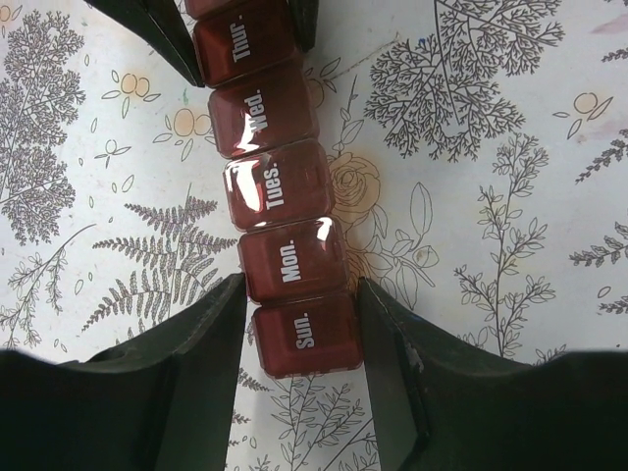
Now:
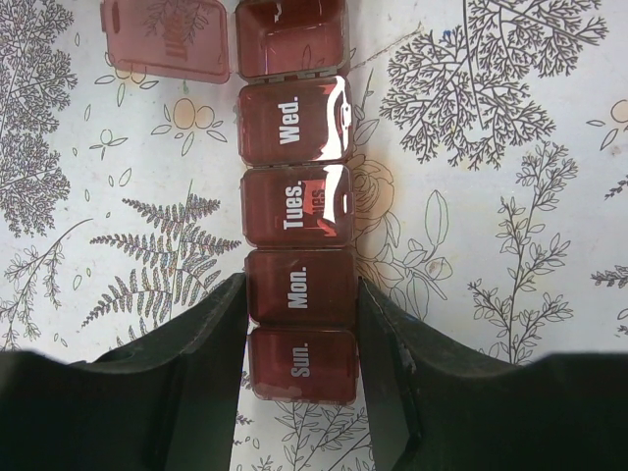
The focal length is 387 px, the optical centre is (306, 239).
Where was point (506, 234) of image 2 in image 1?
[487, 220]
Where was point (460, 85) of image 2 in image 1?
[436, 86]
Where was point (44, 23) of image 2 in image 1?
[57, 46]
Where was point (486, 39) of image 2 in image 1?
[457, 45]
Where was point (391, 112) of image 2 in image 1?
[374, 112]
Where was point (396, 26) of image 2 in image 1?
[376, 37]
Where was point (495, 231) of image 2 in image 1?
[476, 218]
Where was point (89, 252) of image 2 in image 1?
[92, 257]
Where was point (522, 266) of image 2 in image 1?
[504, 250]
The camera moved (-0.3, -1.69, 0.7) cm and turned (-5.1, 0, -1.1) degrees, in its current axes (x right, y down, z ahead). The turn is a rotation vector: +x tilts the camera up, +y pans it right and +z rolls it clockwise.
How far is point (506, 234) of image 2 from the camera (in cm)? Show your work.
In image 1: (487, 220)
Lens distortion: small
Without the rotation = (487, 220) rotated by (5.1, 0, 1.1) degrees = (489, 189)
Shift in y = 189 − 234 = -45 px
Pixels from centre = 189 − 239 = -50 px
Depth = (focal length × move down − pixels from centre × move ahead) ÷ shift = (387 × (-1.69) − (-50) × 0.7) ÷ (-45) = (-654.03 − (-35)) ÷ (-45) = -619.03 ÷ (-45) = 13.8 cm
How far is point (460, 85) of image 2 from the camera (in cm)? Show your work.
In image 1: (436, 86)
Lens distortion: small
Without the rotation = (436, 86) rotated by (5.1, 0, 1.1) degrees = (445, 47)
Shift in y = 47 − 85 = -38 px
Pixels from centre = 47 − 239 = -192 px
Depth = (focal length × move down − pixels from centre × move ahead) ÷ shift = (387 × (-1.69) − (-192) × 0.7) ÷ (-38) = (-654.03 − (-134.4)) ÷ (-38) = -519.63 ÷ (-38) = 13.7 cm
